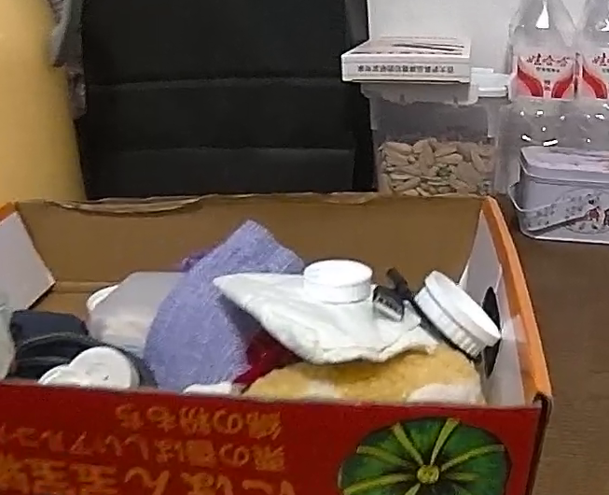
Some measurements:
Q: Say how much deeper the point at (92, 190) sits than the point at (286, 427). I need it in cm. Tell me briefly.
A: The gap is 43.3 cm.
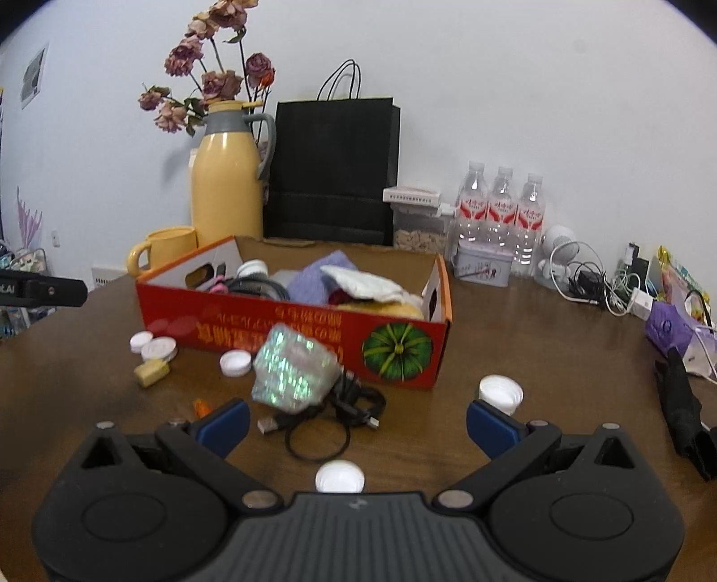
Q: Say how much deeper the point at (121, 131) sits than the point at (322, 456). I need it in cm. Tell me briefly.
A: The gap is 55.9 cm.
